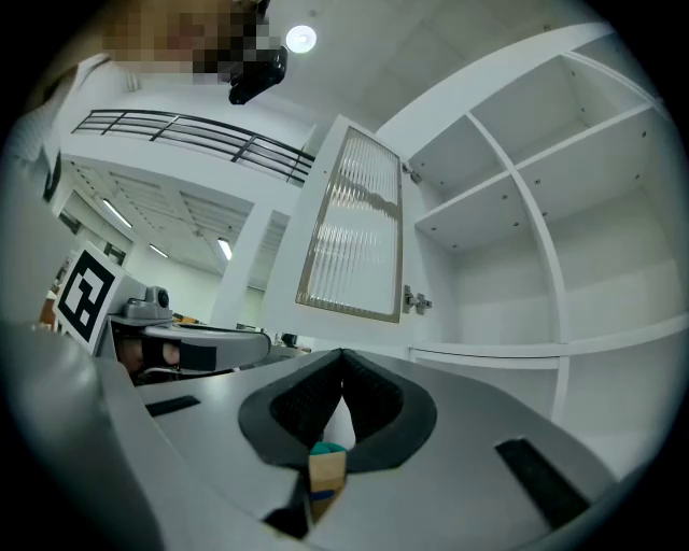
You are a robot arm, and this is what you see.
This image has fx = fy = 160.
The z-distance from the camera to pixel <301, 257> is 0.25 metres.
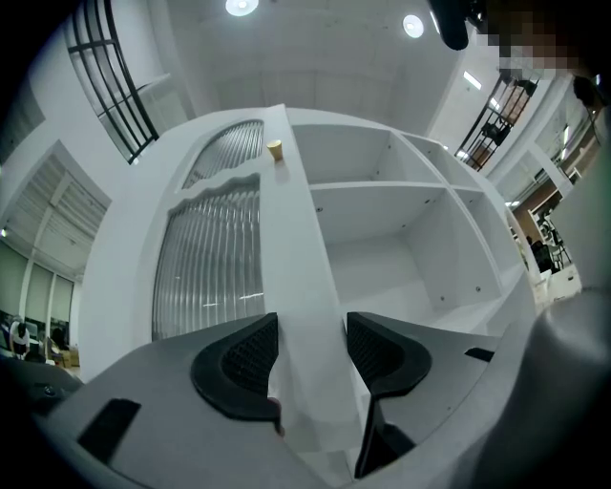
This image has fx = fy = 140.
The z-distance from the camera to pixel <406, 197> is 0.31 metres.
